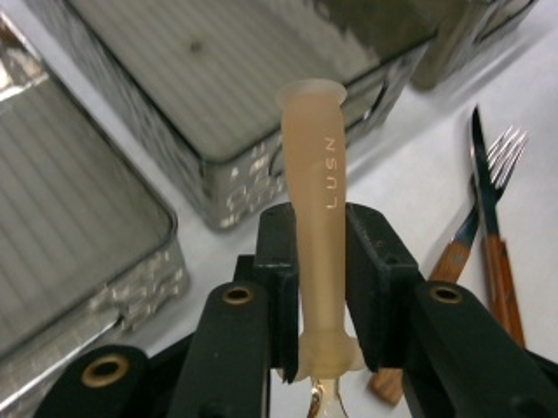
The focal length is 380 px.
camera-to-surface at (156, 96) distance:
25.3 cm
depth at the surface at (356, 182):
24.4 cm
the surface at (443, 25) z-depth:
23.9 cm
depth to the surface at (356, 25):
24.5 cm
depth reading for the surface at (443, 154):
26.3 cm
sensor-to-surface at (295, 309) distance:
7.8 cm
distance the surface at (443, 25) to the surface at (295, 309):
23.6 cm
direct distance the surface at (356, 25)–the surface at (156, 96):
14.0 cm
